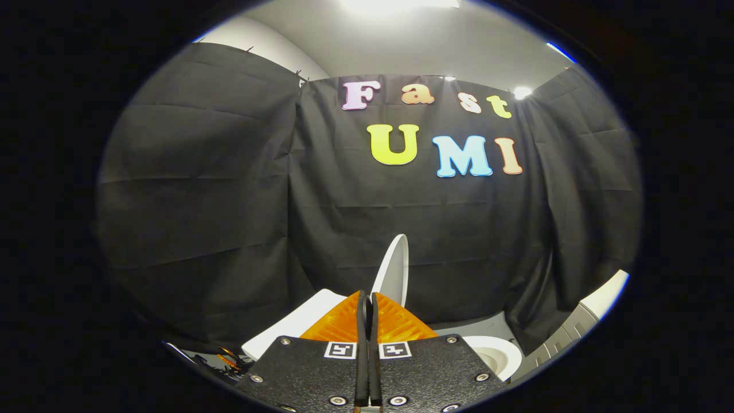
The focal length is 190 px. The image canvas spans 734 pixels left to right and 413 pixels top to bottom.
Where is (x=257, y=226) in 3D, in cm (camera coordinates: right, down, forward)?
(-57.3, 6.9, 81.2)

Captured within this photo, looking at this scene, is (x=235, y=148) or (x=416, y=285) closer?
(x=235, y=148)

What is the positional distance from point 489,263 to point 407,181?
0.788 meters

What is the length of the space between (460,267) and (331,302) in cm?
86.0

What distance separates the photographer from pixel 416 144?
107.3cm

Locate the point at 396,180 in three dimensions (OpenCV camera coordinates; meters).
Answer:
(0.138, -0.222, 1.073)

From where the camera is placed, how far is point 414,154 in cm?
107.2

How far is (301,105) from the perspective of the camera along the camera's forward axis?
1066mm

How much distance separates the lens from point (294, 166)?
1.060 m

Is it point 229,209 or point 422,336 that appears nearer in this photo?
point 422,336

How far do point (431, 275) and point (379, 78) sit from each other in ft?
5.575

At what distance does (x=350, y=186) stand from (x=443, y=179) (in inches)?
21.75

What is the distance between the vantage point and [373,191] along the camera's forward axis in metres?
1.079

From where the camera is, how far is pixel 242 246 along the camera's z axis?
2.327 ft

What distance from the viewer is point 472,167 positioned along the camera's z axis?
101.9cm

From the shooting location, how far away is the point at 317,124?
1.087 metres

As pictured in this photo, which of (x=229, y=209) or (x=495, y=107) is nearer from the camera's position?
(x=229, y=209)

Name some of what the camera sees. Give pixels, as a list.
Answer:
- toilet lid (393,269)
